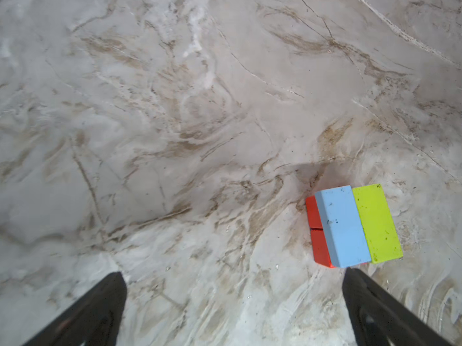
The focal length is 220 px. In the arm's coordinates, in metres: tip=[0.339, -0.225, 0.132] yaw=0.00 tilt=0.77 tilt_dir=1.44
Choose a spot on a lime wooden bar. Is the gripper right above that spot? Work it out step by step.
Lime wooden bar: pixel (376, 223)
Going straight down, the gripper lands at: (217, 257)
Gap right in the picture ≈ 0.136 m
Gap up in the picture ≈ 0.027 m
Picture right, in the arm's axes = (cos(yaw), sin(yaw)) = (cos(0.00), sin(0.00)) = (1.000, 0.000)
Picture up, in the arm's axes = (-sin(yaw), cos(yaw)) = (0.000, 1.000)
Move = gap right × picture right + gap up × picture up = 0.136 × (1.000, 0.000) + 0.027 × (0.000, 1.000) = (0.136, 0.027) m
Goal = tip + move = (0.339, -0.225) + (0.136, 0.027) = (0.475, -0.198) m
Length of the move = √(0.136² + 0.027²) = 0.139 m
Lined up (within 0.02 m)? 0.139 ≥ 0.02, so no
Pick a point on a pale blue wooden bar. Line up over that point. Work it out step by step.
Pale blue wooden bar: pixel (345, 225)
Going straight down, the gripper lands at: (217, 257)
Gap right in the picture ≈ 0.107 m
Gap up in the picture ≈ 0.026 m
Picture right, in the arm's axes = (cos(yaw), sin(yaw)) = (cos(0.00), sin(0.00)) = (1.000, 0.000)
Picture up, in the arm's axes = (-sin(yaw), cos(yaw)) = (0.000, 1.000)
Move = gap right × picture right + gap up × picture up = 0.107 × (1.000, 0.000) + 0.026 × (0.000, 1.000) = (0.107, 0.026) m
Goal = tip + move = (0.339, -0.225) + (0.107, 0.026) = (0.446, -0.199) m
Length of the move = √(0.107² + 0.026²) = 0.110 m
Lined up already (within 0.02 m)? 0.110 ≥ 0.02, so no
